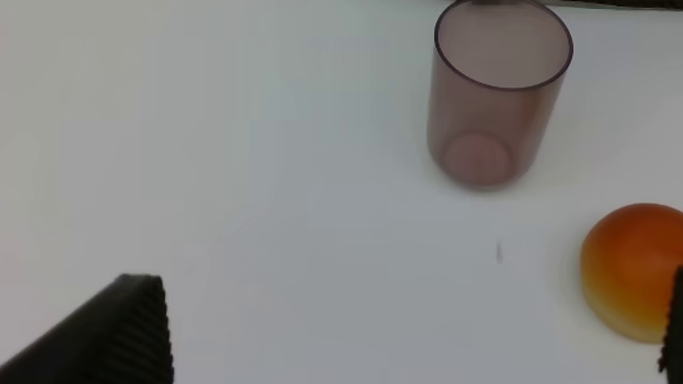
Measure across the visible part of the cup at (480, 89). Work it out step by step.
Real span ≈ 6.5 cm
Endpoints: (430, 86), (555, 95)
Span in the image = √((555 - 430)² + (95 - 86)²) = 125 px
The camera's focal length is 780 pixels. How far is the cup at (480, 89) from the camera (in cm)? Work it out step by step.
Depth = focal length × real span / span in the image = 780 × 6.5 / 125 = 40.6 cm
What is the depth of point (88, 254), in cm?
42.1
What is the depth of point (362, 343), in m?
0.40
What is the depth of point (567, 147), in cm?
48.3
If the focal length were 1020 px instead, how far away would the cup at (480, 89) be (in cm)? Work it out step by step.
Depth = focal length × real span / span in the image = 1020 × 6.5 / 125 = 53.0 cm
